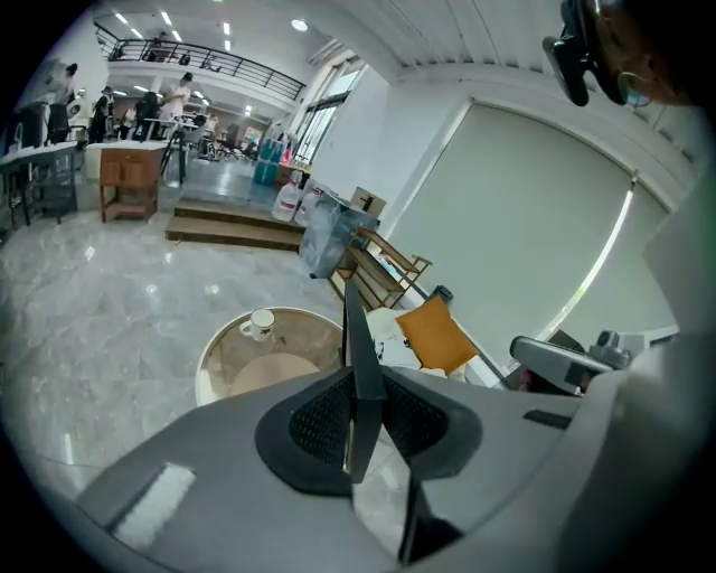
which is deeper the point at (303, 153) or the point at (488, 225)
Between the point at (303, 153) and the point at (488, 225), the object deeper in the scene is the point at (303, 153).
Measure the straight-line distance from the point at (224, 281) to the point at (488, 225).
The distance of the point at (224, 281) from the point at (488, 225) is about 2.20 metres.
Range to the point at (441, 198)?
The distance from the camera to the point at (441, 198) is 1.48 metres.
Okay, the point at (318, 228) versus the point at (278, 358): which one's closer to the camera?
Comparing how far the point at (318, 228) and the point at (278, 358) are from the camera, the nearer is the point at (278, 358).
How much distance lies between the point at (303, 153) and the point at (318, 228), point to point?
A string stretched from the point at (303, 153) to the point at (318, 228) would measure 3.81 metres.
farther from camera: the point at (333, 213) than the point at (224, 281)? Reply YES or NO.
YES
